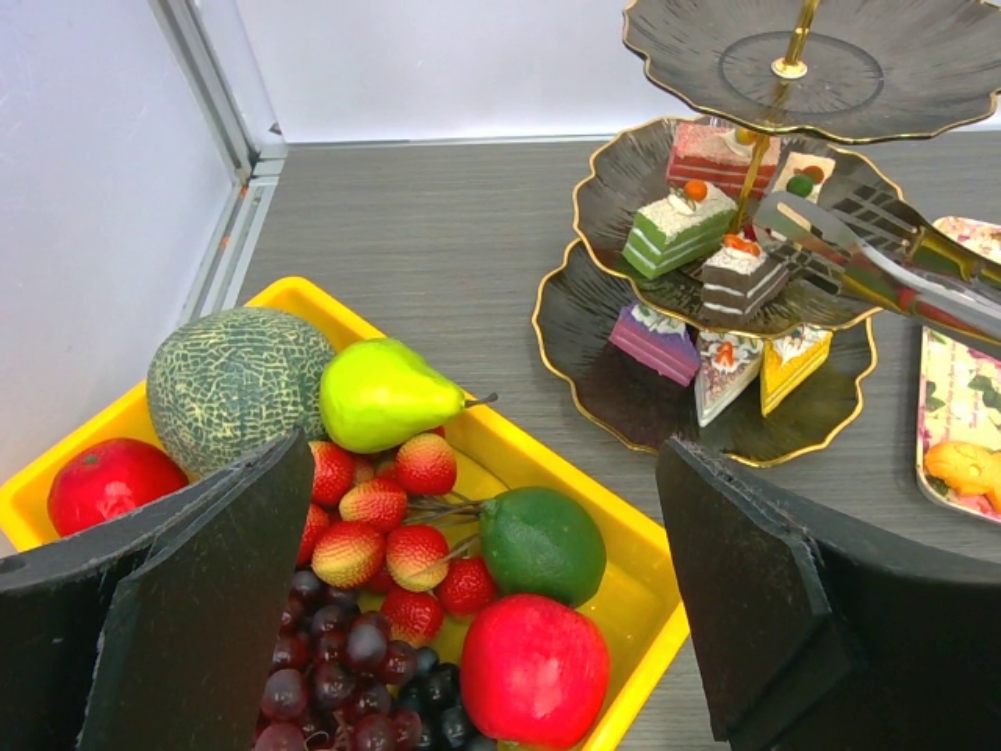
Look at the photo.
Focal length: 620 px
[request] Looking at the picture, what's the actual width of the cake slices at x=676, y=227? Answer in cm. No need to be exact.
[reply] It's about 4 cm across.
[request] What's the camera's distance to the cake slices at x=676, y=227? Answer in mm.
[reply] Depth: 338 mm.
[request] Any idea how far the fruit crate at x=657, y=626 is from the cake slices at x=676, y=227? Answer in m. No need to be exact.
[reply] Just about 0.22 m.
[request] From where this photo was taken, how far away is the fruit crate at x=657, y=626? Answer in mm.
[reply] It's about 345 mm away.
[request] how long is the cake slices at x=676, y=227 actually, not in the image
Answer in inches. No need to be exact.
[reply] It comes to about 3 in.
